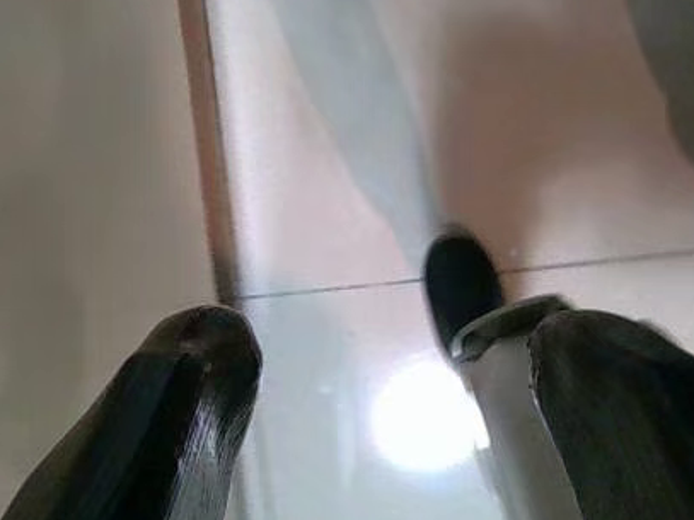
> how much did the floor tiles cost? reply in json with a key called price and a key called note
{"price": null, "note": "can't tell the price from a photo"}
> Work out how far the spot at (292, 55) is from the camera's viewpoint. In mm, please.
Around 600 mm.
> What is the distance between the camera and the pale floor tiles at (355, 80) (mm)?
Approximately 601 mm.
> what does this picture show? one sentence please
a blurry view down past two dark gripper fingers at a shiny, pale tiled floor, with a dark rounded shape near the right finger and a bright light reflected in the tiles.
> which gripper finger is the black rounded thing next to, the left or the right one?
it's next to the right finger.
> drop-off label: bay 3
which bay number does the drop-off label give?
bay 3
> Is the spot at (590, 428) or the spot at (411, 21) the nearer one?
The spot at (590, 428) is closer.
